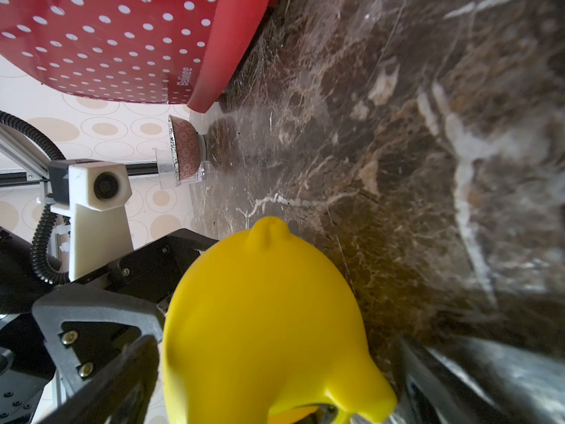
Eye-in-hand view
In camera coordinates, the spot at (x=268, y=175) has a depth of 8 inches.
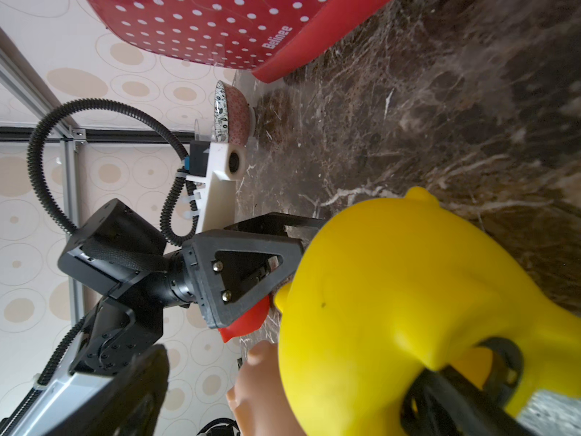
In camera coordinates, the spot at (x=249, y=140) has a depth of 19 inches.
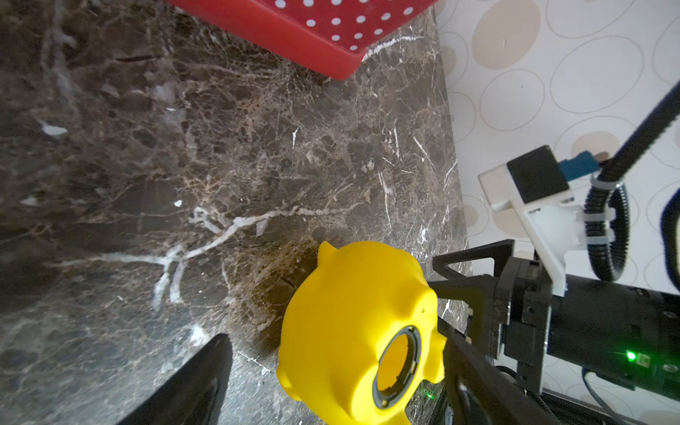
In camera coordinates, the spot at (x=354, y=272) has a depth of 6 inches.
